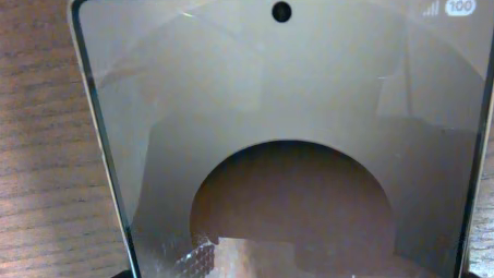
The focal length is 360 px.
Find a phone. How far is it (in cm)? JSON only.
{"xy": [290, 92], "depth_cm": 6.7}
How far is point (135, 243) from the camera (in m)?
0.082
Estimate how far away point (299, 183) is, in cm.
7.5
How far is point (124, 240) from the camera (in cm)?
8.2
